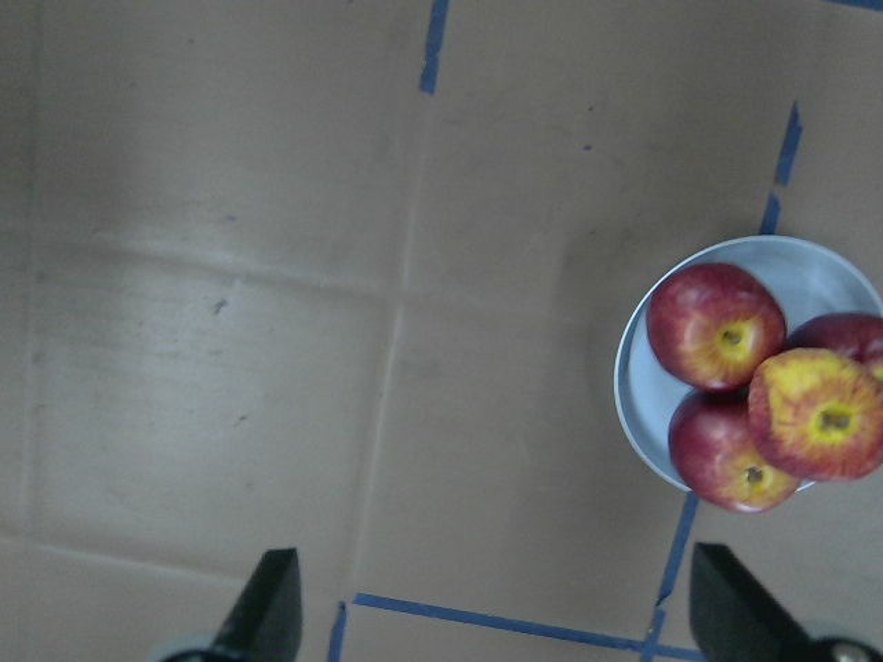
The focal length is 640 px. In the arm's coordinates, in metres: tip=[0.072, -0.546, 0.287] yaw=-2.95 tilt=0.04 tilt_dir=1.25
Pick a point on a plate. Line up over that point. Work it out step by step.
Plate: at (810, 282)
Where the gripper would land: (470, 354)
Error right in the picture ≈ 0.226 m
Error up in the picture ≈ 0.047 m
Picture right, in the arm's axes = (cos(yaw), sin(yaw)) = (cos(-2.95), sin(-2.95)) = (-0.982, -0.190)
Picture up, in the arm's axes = (-sin(yaw), cos(yaw)) = (0.190, -0.982)
Move = error right * picture right + error up * picture up = 0.226 * (-0.982, -0.190) + 0.047 * (0.190, -0.982) = (-0.213, -0.089) m
New position = tip + move = (0.072, -0.546) + (-0.213, -0.089) = (-0.141, -0.635) m
Length of the move = sqrt((-0.213)^2 + (-0.089)^2) = 0.231 m
Lined up already (within 0.02 m)? 0.231 >= 0.02, so no
